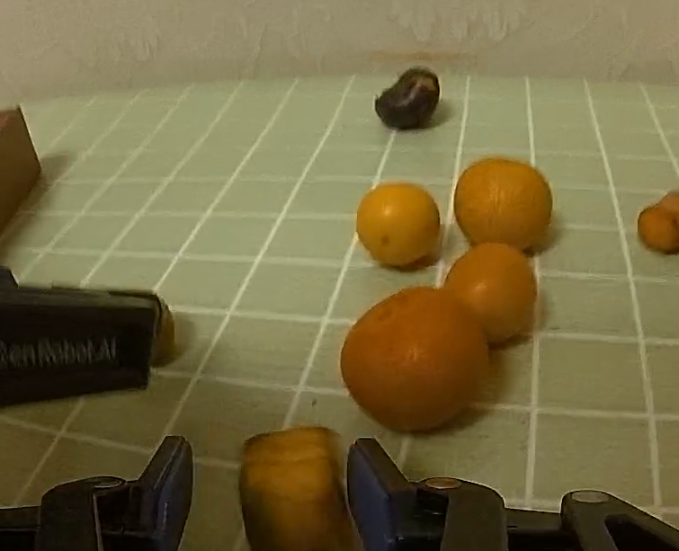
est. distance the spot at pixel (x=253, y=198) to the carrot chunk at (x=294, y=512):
21.7 centimetres
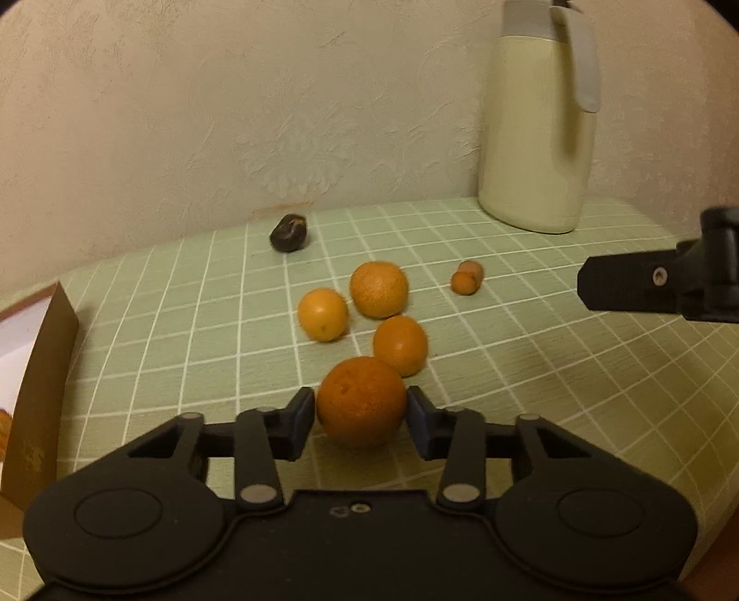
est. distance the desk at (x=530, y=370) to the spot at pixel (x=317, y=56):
36.3 centimetres
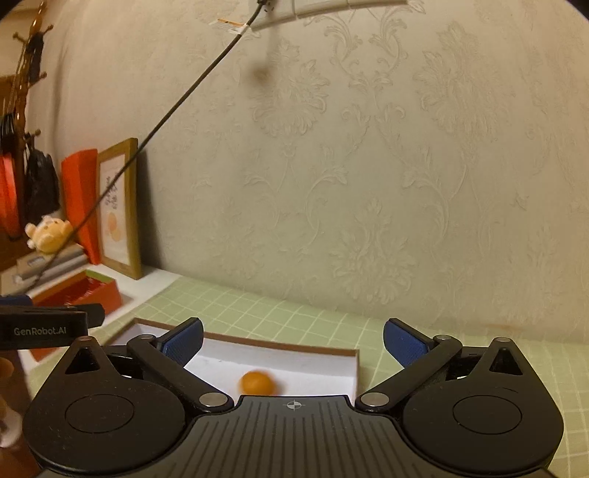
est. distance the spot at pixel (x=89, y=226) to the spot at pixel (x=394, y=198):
82.8 centimetres
